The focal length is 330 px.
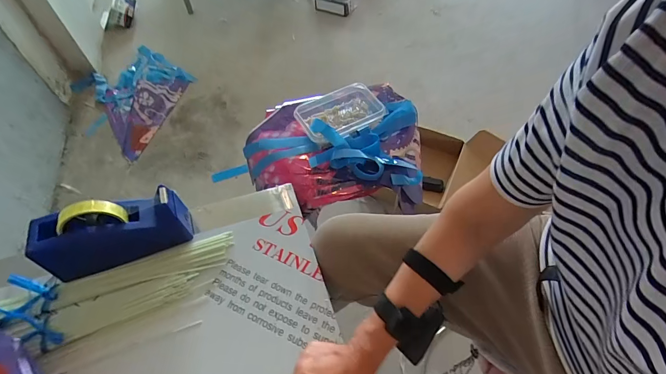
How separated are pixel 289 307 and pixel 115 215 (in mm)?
294

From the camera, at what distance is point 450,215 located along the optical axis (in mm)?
375

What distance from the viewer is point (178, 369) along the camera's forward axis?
0.46 meters

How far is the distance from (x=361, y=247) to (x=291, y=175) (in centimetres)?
24.4

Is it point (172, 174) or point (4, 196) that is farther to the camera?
point (172, 174)

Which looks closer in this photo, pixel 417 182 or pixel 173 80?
pixel 417 182

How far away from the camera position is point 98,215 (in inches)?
19.20

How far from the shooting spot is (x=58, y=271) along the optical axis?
50.4cm

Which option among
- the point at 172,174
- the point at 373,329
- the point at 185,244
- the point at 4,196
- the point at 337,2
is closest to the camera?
the point at 373,329

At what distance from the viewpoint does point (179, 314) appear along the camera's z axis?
1.649 ft

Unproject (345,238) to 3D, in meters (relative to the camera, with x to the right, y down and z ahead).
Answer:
(0.020, 0.080, 0.525)

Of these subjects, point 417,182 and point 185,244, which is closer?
point 185,244

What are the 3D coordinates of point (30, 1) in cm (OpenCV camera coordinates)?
(-115.5, -70.7, 127.6)

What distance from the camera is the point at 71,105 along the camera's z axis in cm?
142.6

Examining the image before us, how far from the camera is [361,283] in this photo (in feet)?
1.75

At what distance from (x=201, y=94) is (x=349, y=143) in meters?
1.10

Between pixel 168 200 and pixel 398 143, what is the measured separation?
471mm

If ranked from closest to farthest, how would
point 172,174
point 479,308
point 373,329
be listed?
point 373,329 → point 479,308 → point 172,174

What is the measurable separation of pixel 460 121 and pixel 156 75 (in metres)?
1.39

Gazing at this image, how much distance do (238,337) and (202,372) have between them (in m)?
0.06

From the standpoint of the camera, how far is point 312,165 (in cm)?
68.9

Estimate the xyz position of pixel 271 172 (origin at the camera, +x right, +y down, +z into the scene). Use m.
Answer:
(-0.130, -0.032, 0.710)

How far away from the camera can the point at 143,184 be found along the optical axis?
1254 mm
